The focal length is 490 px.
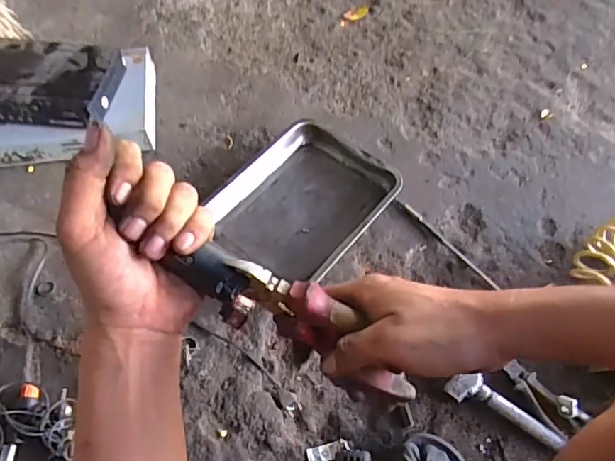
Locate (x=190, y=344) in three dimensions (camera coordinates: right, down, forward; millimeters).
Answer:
(-188, 188, 806)

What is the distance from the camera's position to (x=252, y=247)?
902 mm

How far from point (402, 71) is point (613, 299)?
0.973m

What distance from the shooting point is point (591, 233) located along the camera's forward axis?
0.878 metres

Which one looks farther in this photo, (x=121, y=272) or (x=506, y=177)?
(x=506, y=177)

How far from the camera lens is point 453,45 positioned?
1.186 metres

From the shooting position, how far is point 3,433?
0.704 meters

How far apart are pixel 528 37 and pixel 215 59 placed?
2.455 ft

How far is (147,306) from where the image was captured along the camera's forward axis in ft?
1.068

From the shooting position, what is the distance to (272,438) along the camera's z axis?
0.727 m

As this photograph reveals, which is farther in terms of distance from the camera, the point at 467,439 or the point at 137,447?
the point at 467,439

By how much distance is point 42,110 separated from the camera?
0.984m

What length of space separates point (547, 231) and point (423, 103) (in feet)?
1.284

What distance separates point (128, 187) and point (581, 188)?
2.963 ft

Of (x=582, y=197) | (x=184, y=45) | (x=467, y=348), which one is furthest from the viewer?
(x=184, y=45)

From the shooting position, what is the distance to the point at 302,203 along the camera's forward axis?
96.4 centimetres

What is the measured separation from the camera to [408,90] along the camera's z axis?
1.119 metres

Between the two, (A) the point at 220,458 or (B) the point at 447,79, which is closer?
(A) the point at 220,458

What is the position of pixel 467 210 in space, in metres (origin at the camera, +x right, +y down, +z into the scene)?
(0.314, -0.037, 0.944)

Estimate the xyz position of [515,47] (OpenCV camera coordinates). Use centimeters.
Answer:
(49.8, -43.0, 117.4)

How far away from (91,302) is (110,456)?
0.098 metres

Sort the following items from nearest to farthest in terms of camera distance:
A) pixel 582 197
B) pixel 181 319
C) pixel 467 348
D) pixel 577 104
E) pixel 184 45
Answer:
1. pixel 467 348
2. pixel 181 319
3. pixel 582 197
4. pixel 577 104
5. pixel 184 45

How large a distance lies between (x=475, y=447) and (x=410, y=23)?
0.980m
